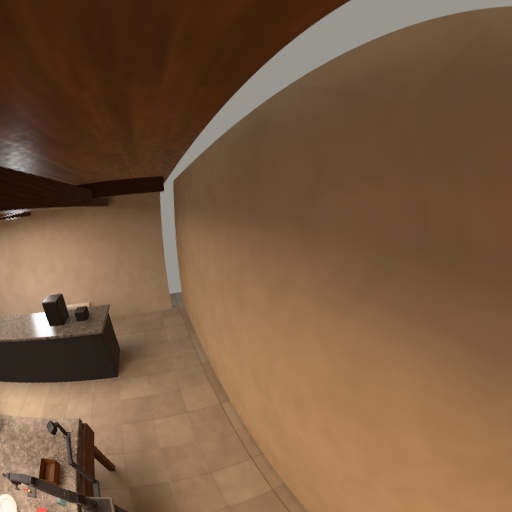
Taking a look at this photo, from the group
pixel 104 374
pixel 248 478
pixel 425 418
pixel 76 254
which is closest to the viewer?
pixel 425 418

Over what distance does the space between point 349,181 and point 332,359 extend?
0.724m

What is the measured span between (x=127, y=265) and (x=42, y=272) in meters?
2.447

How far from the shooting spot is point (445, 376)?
399 mm

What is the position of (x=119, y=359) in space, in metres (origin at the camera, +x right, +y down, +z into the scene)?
(-2.603, 1.974, 3.343)

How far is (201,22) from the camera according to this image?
1.099 ft

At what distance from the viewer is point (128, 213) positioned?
14.925ft

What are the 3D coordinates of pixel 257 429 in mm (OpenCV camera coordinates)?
(16, 1880, 1886)

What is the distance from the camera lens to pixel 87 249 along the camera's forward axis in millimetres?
4217

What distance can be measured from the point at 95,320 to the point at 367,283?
12.654 feet

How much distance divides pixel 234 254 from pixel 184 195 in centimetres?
238.6

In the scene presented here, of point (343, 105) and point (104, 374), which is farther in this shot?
point (104, 374)

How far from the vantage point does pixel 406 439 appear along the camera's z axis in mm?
473

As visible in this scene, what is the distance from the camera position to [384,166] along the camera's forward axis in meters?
0.547

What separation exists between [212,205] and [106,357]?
299.2 cm

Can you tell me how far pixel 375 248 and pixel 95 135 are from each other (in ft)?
5.392

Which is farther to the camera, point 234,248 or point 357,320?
point 234,248

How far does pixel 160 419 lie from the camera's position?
2.250 meters

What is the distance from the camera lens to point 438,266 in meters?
0.441

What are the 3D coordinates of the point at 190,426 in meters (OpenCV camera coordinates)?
(-0.860, 2.239, 2.215)

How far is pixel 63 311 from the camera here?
2.637 m

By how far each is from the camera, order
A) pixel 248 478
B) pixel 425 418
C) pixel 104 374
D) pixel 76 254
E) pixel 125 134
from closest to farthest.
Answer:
1. pixel 425 418
2. pixel 125 134
3. pixel 248 478
4. pixel 104 374
5. pixel 76 254
